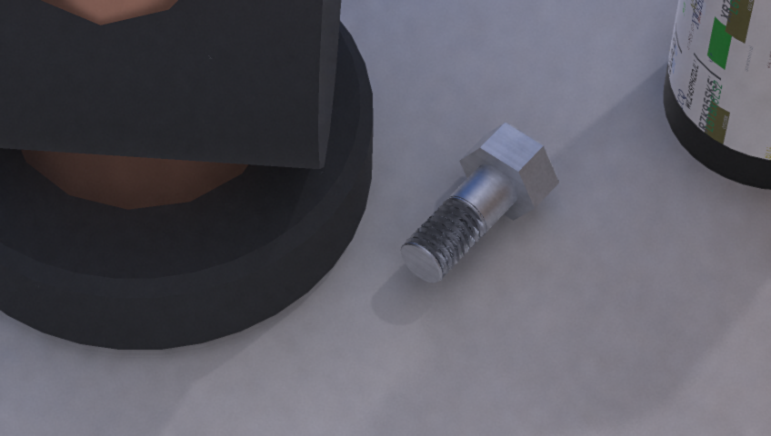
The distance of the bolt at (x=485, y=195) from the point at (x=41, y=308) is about 136 millimeters.
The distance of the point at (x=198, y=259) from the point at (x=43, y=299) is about 47 millimeters.
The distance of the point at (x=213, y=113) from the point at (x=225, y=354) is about 98 millimeters.
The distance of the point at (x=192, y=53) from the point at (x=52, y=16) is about 38 millimeters.
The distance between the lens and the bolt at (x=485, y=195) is 735 millimeters.
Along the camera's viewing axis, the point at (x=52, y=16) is 639 millimeters out.
